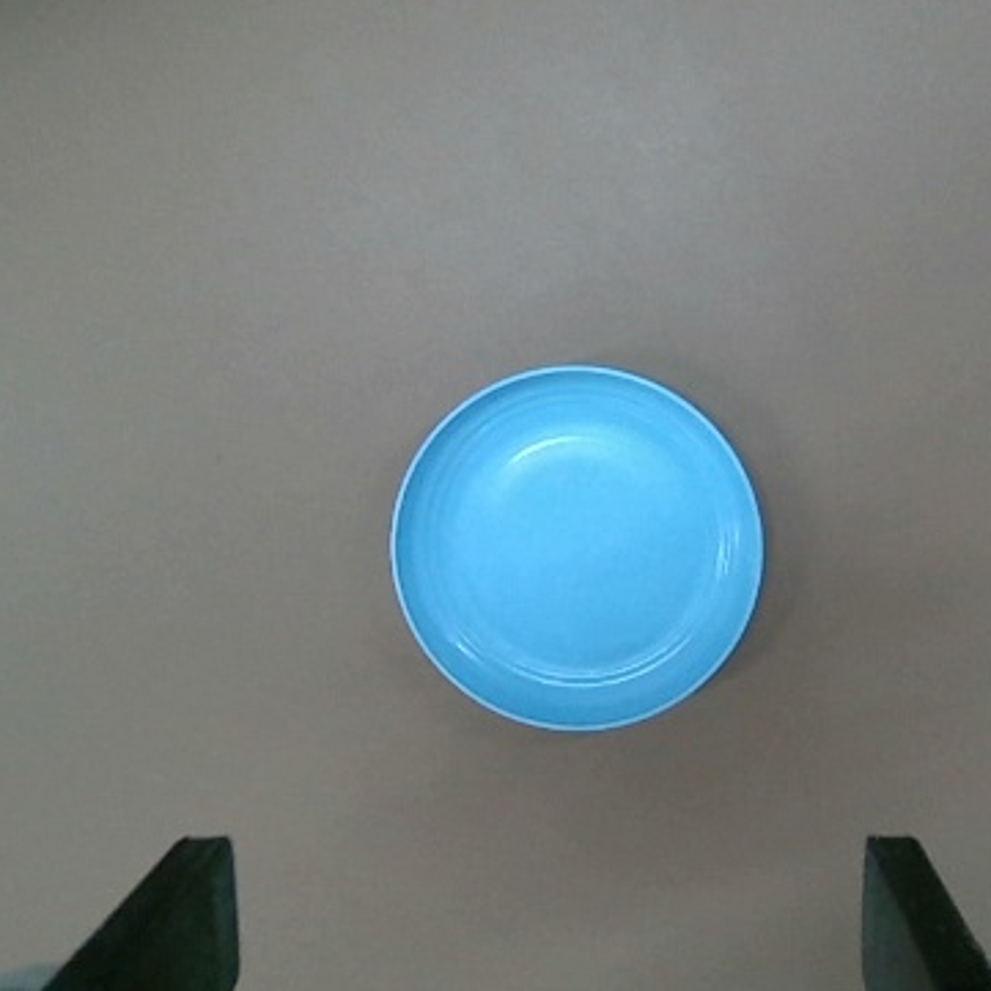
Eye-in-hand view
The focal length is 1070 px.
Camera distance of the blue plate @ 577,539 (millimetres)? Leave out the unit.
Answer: 581
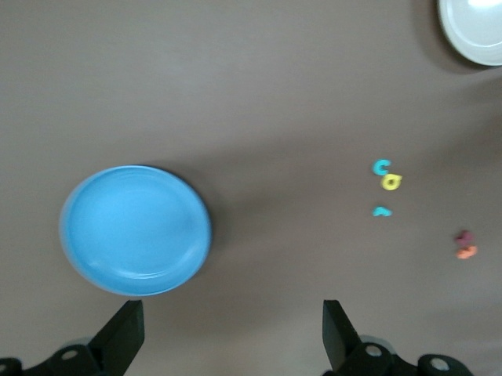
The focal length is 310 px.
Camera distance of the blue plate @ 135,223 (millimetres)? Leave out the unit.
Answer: 439
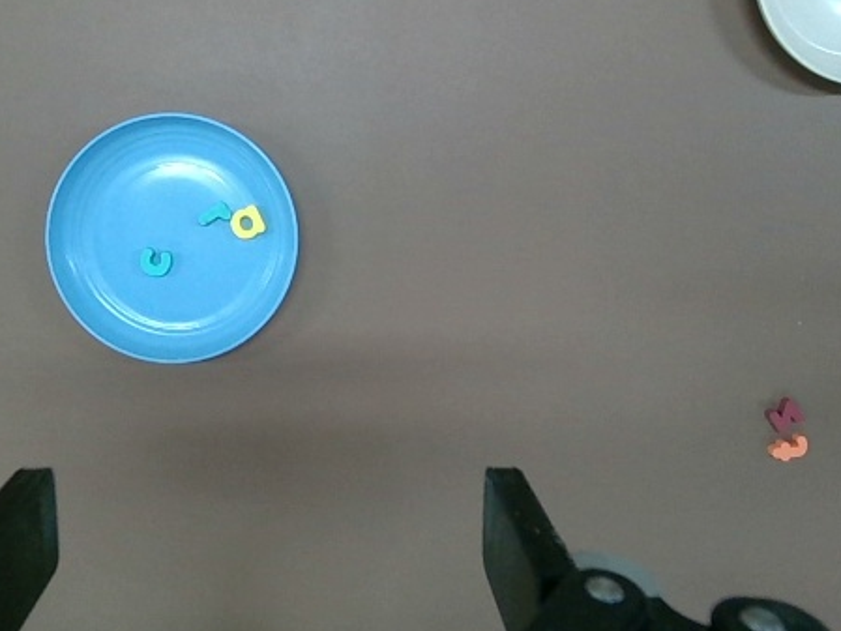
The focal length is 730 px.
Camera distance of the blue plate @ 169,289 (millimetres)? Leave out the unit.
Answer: 587
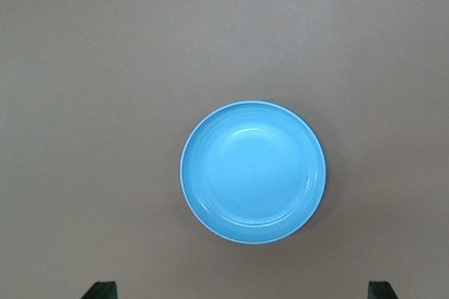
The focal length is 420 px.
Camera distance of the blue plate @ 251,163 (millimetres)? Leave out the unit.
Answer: 590
